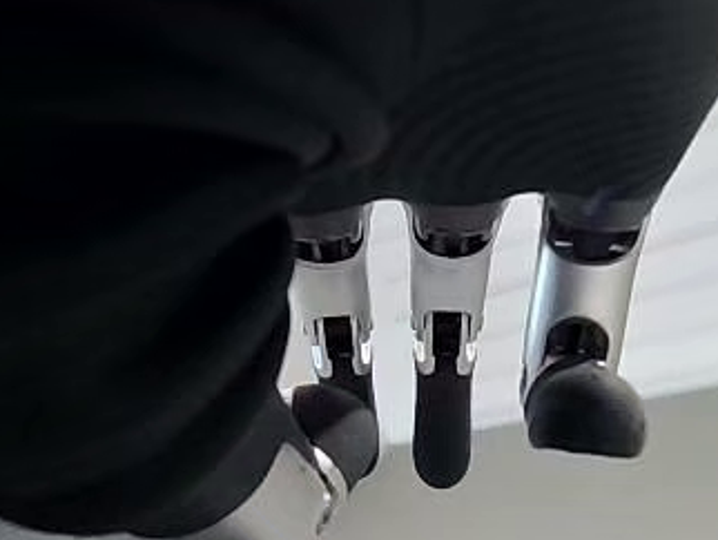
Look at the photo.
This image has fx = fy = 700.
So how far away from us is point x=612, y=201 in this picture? roughly 107 millimetres
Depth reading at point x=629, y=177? roughly 97 millimetres
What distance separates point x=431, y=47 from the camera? roughly 72 millimetres
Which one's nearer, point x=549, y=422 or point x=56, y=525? point x=56, y=525
